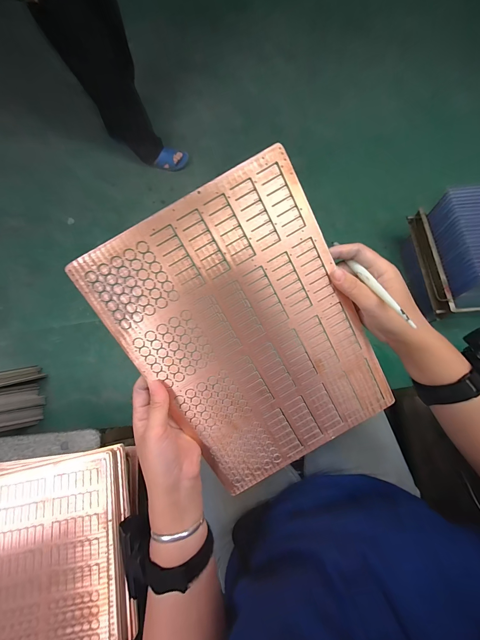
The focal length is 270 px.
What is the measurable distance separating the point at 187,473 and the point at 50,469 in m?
0.272

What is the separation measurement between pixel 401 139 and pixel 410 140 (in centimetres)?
4.1

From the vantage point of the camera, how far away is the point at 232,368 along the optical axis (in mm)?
314

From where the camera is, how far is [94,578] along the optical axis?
370 millimetres

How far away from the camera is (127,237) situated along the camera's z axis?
0.869 feet

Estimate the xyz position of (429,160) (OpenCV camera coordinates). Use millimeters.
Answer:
(982, -823, 1415)

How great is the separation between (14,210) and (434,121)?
2.120 metres

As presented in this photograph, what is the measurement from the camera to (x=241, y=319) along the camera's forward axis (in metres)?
0.301

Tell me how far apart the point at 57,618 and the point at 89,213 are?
1.440 m

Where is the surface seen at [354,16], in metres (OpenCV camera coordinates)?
(0.709, -1.873, 1.687)

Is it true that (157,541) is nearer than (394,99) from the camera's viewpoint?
Yes

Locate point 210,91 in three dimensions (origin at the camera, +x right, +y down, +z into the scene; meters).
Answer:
(-0.167, -1.285, 1.540)

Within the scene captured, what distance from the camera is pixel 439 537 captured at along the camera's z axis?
0.774ft

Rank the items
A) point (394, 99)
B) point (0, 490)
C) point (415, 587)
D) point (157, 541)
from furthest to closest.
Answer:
point (394, 99)
point (0, 490)
point (157, 541)
point (415, 587)

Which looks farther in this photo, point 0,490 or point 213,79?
point 213,79

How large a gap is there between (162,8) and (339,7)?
1095mm

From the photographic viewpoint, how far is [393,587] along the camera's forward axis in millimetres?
205

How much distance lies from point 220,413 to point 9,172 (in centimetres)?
174.8

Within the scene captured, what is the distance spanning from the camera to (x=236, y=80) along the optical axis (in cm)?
158.2

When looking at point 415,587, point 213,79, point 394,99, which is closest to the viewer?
point 415,587

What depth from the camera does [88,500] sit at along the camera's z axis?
40.2cm

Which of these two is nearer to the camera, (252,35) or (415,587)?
(415,587)

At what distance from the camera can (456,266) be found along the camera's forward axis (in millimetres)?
861
